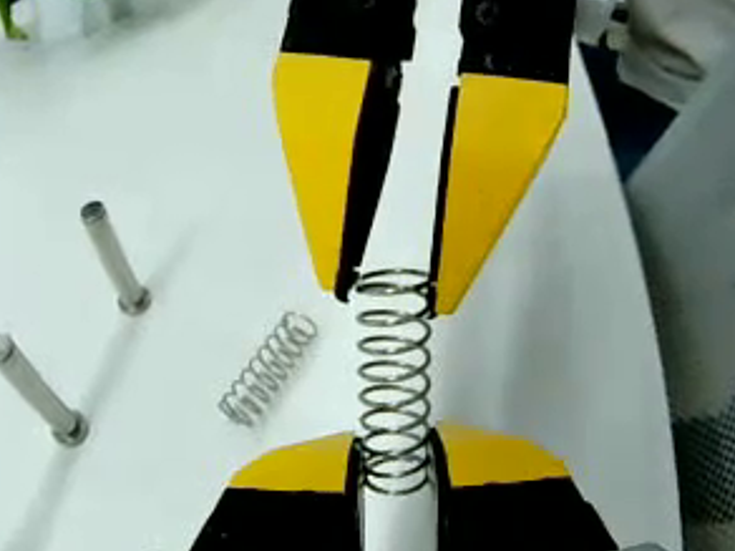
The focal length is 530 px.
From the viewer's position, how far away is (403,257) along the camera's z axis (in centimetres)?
26.3

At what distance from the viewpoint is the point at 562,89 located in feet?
0.29

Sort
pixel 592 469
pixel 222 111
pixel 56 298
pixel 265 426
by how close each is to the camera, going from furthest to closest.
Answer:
pixel 222 111, pixel 56 298, pixel 265 426, pixel 592 469

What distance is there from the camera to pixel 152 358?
0.740ft

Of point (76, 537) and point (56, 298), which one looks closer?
point (76, 537)

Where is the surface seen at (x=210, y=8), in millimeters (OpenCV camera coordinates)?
(-195, -316, 571)

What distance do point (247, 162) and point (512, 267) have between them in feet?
0.58

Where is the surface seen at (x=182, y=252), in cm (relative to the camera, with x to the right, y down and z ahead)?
(-9.8, -1.0, 27.3)

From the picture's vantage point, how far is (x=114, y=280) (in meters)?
0.23

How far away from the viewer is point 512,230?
0.27 metres

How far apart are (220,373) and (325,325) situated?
0.05 meters

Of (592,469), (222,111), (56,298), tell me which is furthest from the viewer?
(222,111)

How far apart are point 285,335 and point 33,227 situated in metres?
0.19

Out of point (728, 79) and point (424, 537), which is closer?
point (424, 537)

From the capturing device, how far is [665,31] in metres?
0.68

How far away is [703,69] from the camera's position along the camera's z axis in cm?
68.5

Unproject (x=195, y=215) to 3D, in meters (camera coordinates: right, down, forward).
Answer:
(-0.099, -0.032, 0.295)

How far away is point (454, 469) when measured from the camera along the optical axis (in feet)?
0.30

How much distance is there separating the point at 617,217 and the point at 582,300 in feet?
0.23

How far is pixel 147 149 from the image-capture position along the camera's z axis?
0.35 metres

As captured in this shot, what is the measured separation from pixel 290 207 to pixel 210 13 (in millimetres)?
402

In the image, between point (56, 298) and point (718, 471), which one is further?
point (56, 298)

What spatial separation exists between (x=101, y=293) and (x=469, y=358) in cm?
18.4
